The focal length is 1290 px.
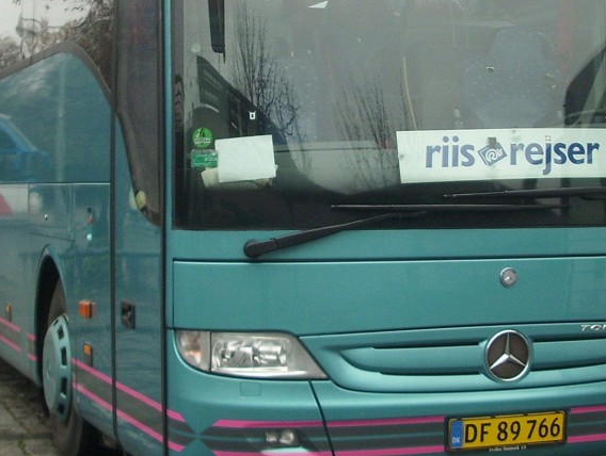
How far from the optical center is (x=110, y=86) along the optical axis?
6.13 metres

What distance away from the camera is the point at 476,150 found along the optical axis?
5.32 metres

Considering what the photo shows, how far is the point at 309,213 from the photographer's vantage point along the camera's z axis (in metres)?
5.15

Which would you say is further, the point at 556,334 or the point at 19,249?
the point at 19,249

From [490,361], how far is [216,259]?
1238 mm

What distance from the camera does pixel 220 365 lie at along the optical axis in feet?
16.9

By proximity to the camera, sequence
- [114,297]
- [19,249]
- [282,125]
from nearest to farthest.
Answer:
[282,125] → [114,297] → [19,249]

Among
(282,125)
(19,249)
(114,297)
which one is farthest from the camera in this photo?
(19,249)

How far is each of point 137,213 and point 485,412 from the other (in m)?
1.72

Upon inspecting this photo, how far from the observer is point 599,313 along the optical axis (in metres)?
5.62

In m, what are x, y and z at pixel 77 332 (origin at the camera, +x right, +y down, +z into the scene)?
(-1.18, 0.55, 6.80)

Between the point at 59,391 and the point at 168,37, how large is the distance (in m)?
2.81

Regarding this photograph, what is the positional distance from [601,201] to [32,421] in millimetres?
4637

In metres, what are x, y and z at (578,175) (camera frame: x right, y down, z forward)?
(1.18, -0.23, 5.48)

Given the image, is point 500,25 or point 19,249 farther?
point 19,249

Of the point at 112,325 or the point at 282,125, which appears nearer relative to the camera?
the point at 282,125

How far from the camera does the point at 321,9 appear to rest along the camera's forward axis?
17.3ft

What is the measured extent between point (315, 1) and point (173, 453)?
1.92 meters

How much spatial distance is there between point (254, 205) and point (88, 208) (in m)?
1.67

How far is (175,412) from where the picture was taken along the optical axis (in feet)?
17.2

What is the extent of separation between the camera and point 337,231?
5155 millimetres

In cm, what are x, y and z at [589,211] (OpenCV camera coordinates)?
(124, -7, 554)

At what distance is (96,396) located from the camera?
6437mm
